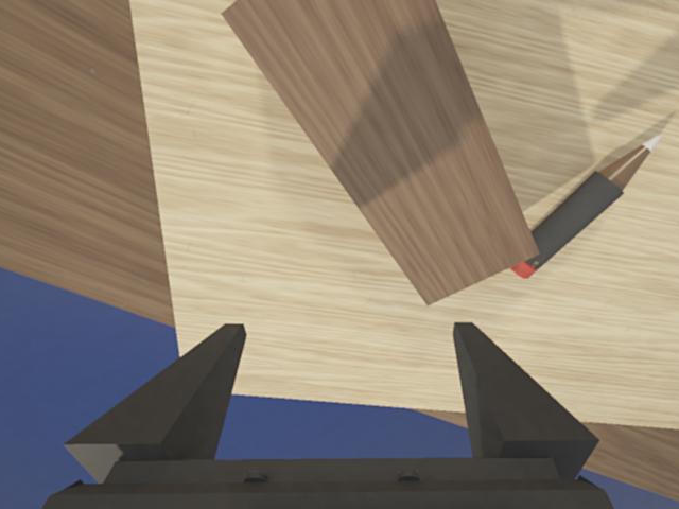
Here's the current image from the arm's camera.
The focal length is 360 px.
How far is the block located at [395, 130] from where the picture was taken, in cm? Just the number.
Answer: 12.5
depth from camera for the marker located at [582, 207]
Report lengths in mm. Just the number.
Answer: 156
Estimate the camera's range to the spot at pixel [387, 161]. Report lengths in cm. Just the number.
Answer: 13.1
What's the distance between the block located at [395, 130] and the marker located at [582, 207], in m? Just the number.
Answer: 0.102
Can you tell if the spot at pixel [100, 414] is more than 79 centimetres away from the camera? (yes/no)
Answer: yes
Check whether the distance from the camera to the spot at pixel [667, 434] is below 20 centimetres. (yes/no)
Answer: no
